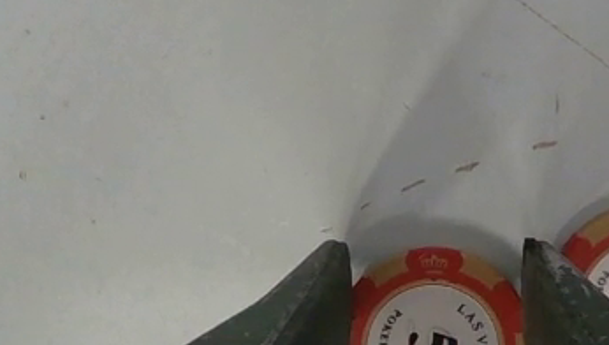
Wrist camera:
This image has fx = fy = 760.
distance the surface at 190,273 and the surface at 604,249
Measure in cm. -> 8 centimeters
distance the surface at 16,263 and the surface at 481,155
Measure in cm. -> 10 centimeters
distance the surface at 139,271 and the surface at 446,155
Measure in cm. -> 7 centimeters
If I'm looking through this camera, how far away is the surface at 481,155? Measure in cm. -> 14 centimeters
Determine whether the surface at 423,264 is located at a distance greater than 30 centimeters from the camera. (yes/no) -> no
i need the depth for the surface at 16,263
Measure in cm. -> 17 centimeters
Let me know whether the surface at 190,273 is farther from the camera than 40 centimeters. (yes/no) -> no
